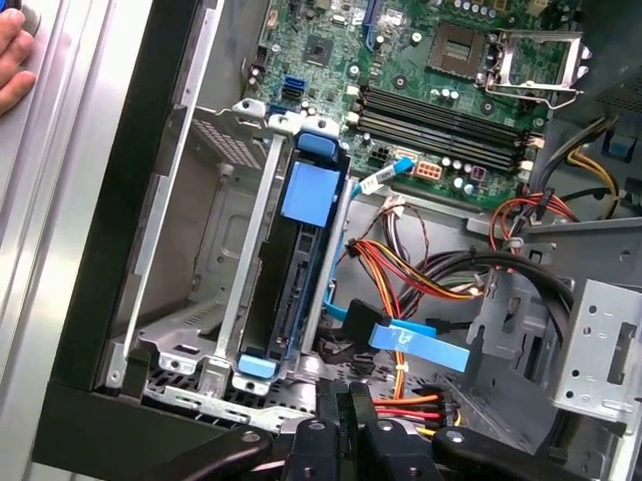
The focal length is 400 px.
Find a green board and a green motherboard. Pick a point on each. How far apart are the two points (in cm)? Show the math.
Green board: at (328, 24), depth ≈ 32.6 cm
Green motherboard: at (415, 54), depth ≈ 32.7 cm
Difference across the image ≈ 7.6 cm
Depth difference = 32.7 − 32.6 = 0.1 cm
Total distance = √(difference across the image² + depth difference²) = √(7.6² + 0.1²) = 7.6 cm
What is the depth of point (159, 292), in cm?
24.8
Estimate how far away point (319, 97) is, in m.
0.33
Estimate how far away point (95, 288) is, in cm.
16.7
